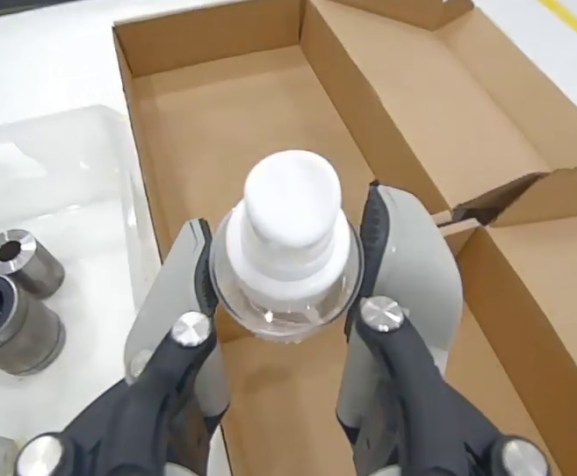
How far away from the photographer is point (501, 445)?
0.070 meters

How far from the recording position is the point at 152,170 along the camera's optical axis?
1.276 feet

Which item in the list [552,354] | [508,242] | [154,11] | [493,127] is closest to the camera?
[552,354]

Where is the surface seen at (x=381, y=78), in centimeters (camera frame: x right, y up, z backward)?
(8.6, 15.2, -38.6)

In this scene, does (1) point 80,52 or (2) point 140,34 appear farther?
(1) point 80,52

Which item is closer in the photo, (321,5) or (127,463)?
(127,463)

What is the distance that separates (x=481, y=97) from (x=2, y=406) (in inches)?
21.31

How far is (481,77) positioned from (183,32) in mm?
353

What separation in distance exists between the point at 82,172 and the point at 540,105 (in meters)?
0.476

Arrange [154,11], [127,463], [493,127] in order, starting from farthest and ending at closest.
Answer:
1. [154,11]
2. [493,127]
3. [127,463]

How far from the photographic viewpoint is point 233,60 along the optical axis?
483 mm

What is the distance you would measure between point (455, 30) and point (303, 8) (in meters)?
0.211

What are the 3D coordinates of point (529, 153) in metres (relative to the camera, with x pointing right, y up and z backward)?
(0.256, 0.092, -0.430)

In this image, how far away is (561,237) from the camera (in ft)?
1.026

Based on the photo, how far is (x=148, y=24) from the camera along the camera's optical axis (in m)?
0.423

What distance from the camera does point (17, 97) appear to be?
45.7 cm

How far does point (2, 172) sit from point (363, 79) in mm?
315

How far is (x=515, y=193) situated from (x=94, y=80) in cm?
44.9

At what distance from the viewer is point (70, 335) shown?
0.330 m

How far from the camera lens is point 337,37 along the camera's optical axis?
40.7 cm

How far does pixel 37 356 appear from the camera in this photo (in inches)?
11.87

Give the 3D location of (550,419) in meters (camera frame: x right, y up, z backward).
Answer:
(0.177, -0.124, -0.277)
